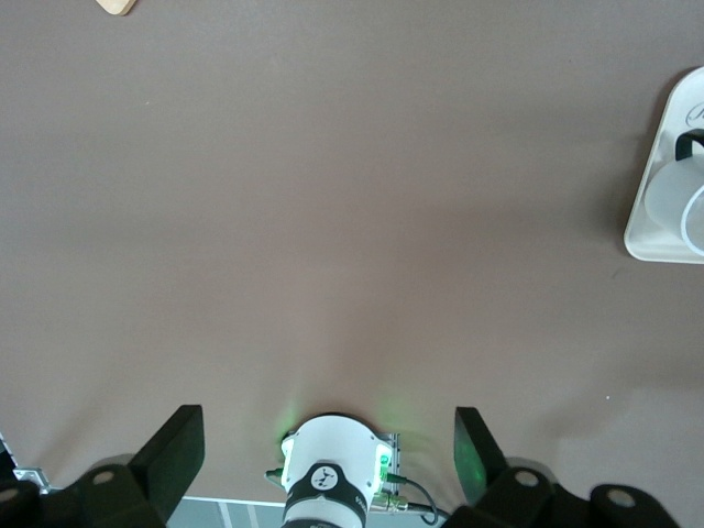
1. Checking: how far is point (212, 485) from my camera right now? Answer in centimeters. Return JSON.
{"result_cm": 81.1}
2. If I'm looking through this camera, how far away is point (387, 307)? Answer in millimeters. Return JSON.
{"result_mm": 603}
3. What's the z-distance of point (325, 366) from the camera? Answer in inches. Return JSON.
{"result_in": 26.0}
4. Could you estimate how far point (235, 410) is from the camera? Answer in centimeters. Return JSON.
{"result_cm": 71.8}
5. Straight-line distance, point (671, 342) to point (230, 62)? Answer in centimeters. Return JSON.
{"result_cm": 68.0}
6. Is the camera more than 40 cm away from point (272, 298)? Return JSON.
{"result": true}
